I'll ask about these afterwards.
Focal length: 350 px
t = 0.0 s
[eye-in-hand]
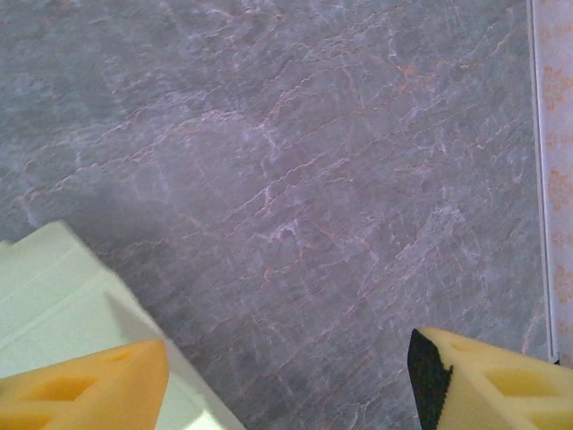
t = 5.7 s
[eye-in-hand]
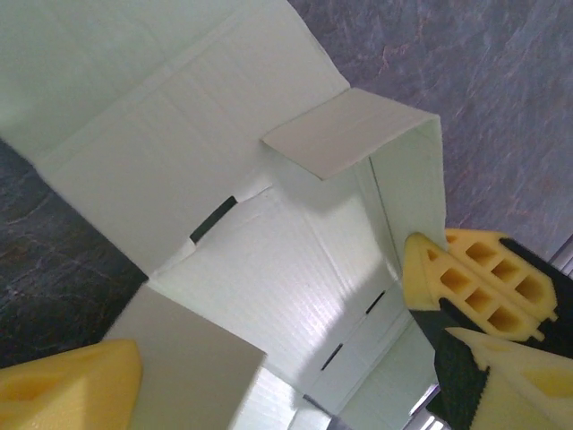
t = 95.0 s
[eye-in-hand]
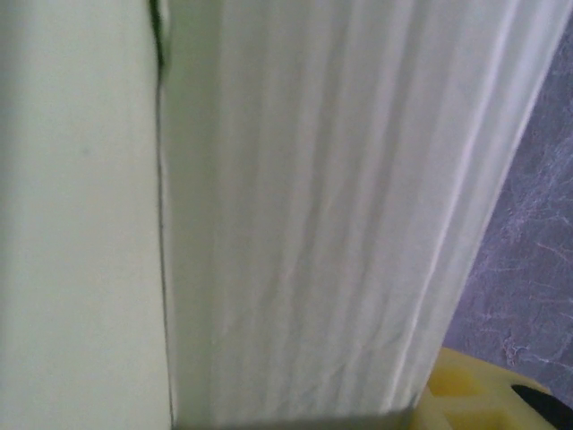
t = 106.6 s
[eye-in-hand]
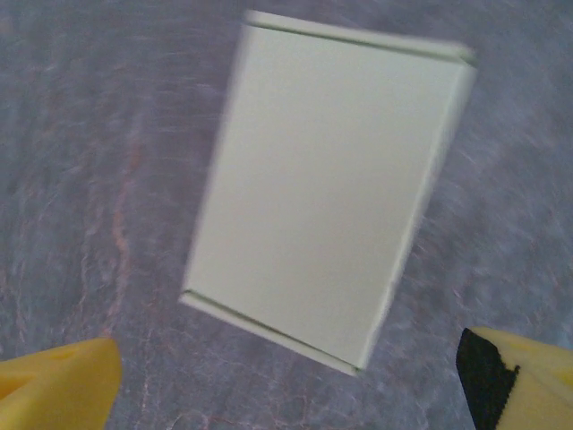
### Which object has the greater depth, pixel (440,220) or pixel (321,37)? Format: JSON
{"estimate": "pixel (440,220)"}

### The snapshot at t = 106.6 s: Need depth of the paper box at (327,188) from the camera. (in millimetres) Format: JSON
{"estimate_mm": 161}

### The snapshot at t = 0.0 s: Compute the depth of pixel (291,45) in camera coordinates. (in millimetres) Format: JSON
{"estimate_mm": 250}

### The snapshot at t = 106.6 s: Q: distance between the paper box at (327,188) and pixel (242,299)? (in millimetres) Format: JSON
{"estimate_mm": 71}

